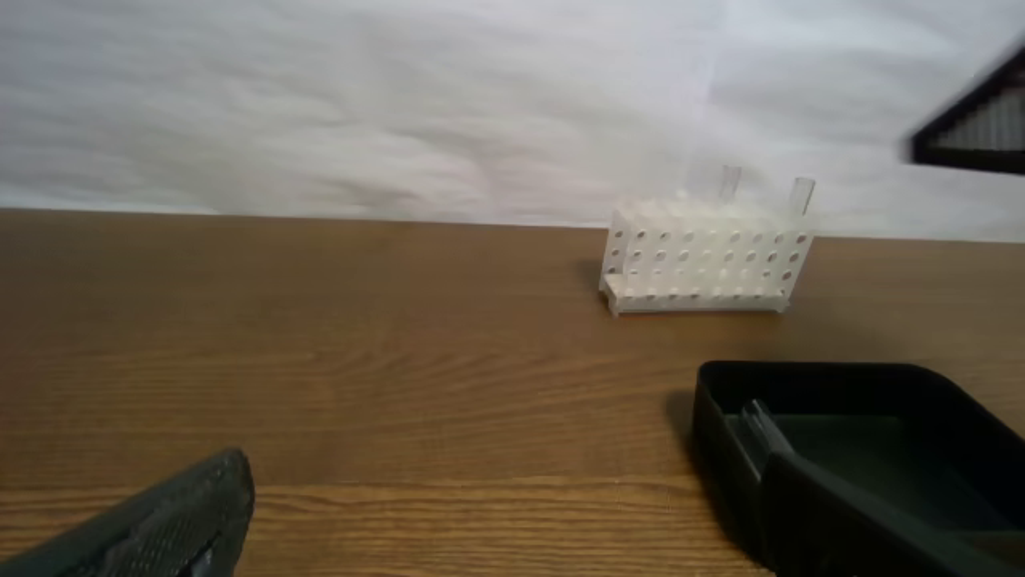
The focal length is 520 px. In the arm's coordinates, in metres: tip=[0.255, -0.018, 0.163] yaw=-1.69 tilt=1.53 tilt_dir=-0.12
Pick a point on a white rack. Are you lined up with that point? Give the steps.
White rack: pixel (703, 255)
Where the gripper would land if it went straight down: below the picture
Error right in the picture ≈ 0.177 m
Error up in the picture ≈ 0.356 m
Picture right, in the arm's axes = (cos(yaw), sin(yaw)) = (cos(-1.69), sin(-1.69)) = (-0.119, -0.993)
Picture up, in the arm's axes = (-sin(yaw), cos(yaw)) = (0.993, -0.119)
Move = error right × picture right + error up × picture up = 0.177 × (-0.119, -0.993) + 0.356 × (0.993, -0.119) = (0.332, -0.218) m
Target = tip + move = (0.255, -0.018) + (0.332, -0.218) = (0.587, -0.236) m
Length of the move = √(0.332² + (-0.218)²) = 0.397 m
Lined up (within 0.02 m)? 0.397 ≥ 0.02, so no
